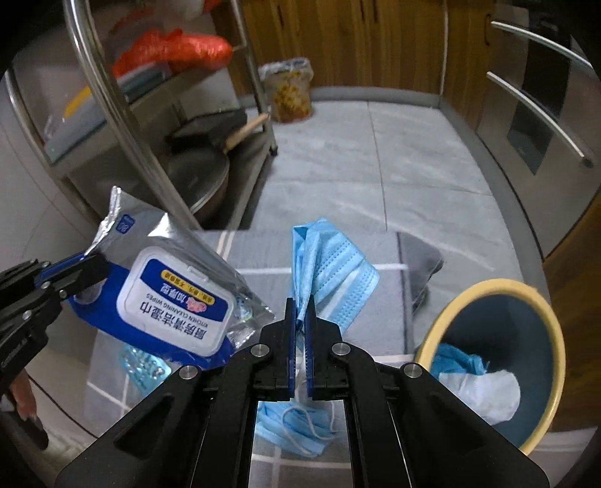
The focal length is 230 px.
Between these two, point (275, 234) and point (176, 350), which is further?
point (275, 234)

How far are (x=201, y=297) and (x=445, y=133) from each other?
118.0 cm

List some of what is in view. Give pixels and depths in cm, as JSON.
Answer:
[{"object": "light blue face mask", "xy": [330, 270], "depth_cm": 13.1}, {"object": "metal rack", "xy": [124, 112], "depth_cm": 19.4}, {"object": "teal blister pack", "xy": [142, 364], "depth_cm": 23.9}]

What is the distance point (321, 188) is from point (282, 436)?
66.6cm

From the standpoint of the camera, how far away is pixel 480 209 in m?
0.580

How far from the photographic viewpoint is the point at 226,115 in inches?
24.04

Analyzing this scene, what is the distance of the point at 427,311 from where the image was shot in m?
0.452

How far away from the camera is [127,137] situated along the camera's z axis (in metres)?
0.218

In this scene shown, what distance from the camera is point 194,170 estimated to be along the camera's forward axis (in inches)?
19.20

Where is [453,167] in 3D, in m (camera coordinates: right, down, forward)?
(0.577, -0.303, 0.701)

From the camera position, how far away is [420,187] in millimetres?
665

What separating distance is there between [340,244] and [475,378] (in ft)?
1.075

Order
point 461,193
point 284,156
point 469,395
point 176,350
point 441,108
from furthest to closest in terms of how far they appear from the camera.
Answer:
point 441,108 > point 284,156 > point 461,193 > point 469,395 > point 176,350

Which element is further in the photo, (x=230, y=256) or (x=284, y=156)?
(x=284, y=156)

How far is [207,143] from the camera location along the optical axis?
56.6 cm

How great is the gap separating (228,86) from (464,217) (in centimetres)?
133.0

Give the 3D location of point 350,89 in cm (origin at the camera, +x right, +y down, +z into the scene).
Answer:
(27.1, -87.1, 103.7)

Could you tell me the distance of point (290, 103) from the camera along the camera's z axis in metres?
0.916
